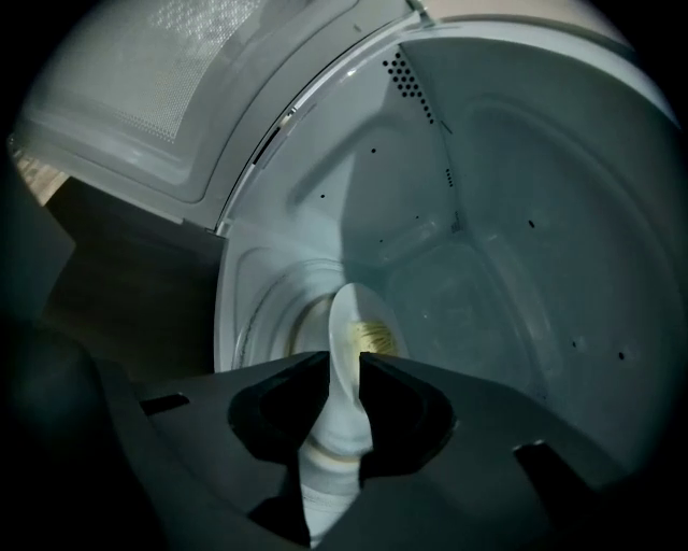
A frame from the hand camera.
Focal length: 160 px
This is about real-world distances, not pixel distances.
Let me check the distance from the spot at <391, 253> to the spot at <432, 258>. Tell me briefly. Somewhere around 7.1 centimetres.
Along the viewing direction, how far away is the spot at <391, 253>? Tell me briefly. 27.0 centimetres from the camera.
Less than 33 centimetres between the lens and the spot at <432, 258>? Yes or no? yes
